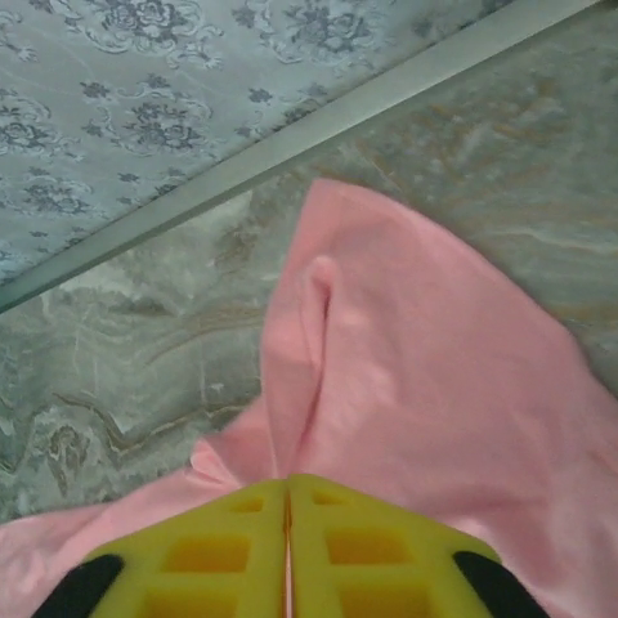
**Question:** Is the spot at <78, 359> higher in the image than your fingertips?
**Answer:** Yes.

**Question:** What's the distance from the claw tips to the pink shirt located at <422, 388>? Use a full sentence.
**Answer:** The distance separating the pink shirt located at <422, 388> from the fingertips is 5.3 in.

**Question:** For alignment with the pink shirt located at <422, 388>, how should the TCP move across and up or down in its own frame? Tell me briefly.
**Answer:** It's 2.3 in to the right and 2.0 in down.

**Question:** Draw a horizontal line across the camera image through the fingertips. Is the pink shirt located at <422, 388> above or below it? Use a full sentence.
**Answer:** In the camera image, the pink shirt located at <422, 388> is above the fingertips.

